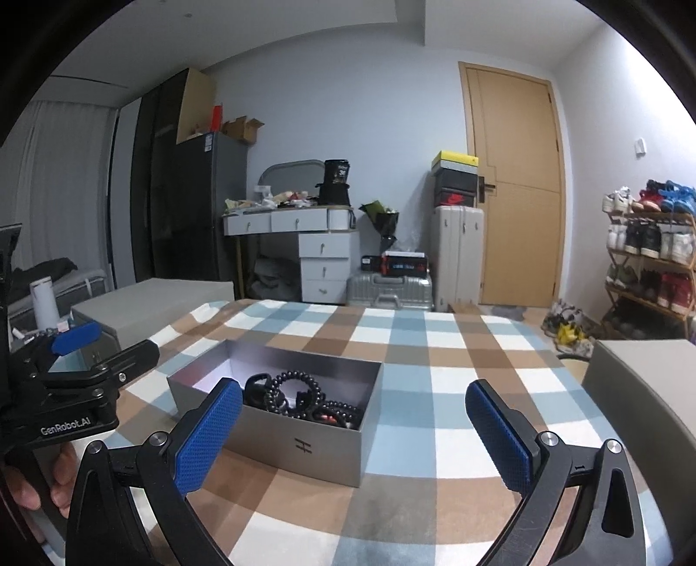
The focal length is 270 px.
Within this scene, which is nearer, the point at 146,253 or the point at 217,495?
the point at 217,495

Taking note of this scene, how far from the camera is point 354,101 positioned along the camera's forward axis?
174.1cm

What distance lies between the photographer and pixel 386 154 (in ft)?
6.04

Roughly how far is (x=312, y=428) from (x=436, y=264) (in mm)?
1550

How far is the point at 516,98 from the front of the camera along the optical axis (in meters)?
1.46

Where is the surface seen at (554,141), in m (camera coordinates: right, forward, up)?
(1.701, 1.496, 1.371)

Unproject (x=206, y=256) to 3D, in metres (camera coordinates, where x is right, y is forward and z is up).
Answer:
(-1.134, 1.805, 0.350)

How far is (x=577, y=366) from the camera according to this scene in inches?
21.27

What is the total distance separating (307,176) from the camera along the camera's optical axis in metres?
1.93

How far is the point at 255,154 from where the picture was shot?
2002 millimetres

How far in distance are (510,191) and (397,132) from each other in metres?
1.01

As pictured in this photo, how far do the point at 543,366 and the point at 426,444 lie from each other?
0.25 m

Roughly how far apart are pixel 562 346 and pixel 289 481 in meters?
1.55

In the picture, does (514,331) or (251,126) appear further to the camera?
(251,126)

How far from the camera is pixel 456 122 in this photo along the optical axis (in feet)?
5.44

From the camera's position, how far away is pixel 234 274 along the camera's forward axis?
2.00m

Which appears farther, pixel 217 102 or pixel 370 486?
pixel 217 102

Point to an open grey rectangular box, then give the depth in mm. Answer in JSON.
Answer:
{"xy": [304, 440], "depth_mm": 164}
